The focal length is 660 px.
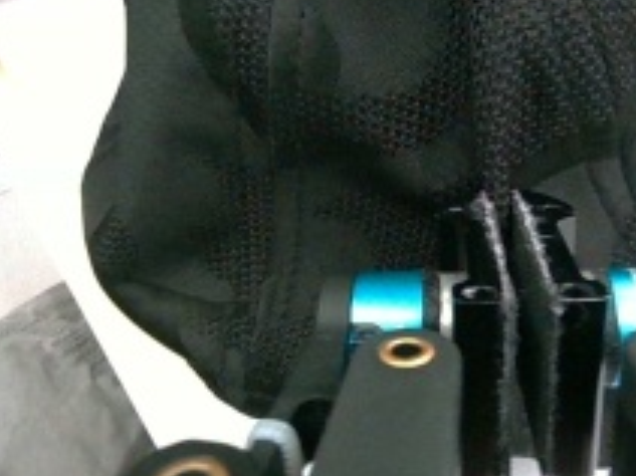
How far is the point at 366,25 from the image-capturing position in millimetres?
117

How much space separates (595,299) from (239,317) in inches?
3.36

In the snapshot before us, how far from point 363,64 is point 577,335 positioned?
0.064 metres

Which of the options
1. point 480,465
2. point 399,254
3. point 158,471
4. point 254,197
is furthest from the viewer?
point 254,197

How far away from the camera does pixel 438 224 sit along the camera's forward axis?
0.108 metres

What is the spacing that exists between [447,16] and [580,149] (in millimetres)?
33

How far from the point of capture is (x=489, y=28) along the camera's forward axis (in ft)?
0.351

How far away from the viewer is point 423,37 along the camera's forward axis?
115 millimetres

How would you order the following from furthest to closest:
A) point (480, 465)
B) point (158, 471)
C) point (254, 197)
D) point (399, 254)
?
point (254, 197) > point (399, 254) > point (480, 465) > point (158, 471)

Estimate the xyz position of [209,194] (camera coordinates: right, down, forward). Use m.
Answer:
(-0.022, -0.009, 0.141)

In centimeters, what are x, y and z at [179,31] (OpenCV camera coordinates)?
(-2.6, -4.0, 13.1)

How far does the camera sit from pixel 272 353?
132 millimetres

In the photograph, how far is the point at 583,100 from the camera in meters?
0.109

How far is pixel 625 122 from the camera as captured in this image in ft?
0.364

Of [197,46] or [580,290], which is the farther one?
[197,46]

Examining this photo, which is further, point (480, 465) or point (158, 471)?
point (480, 465)

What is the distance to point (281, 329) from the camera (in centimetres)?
13.2

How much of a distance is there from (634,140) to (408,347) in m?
0.069

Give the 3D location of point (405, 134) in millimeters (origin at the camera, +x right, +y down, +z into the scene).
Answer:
(16, -19, 120)

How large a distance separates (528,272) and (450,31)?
0.049m

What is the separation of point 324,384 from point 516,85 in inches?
2.53

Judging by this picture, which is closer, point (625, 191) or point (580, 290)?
point (580, 290)

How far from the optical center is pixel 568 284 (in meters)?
0.079
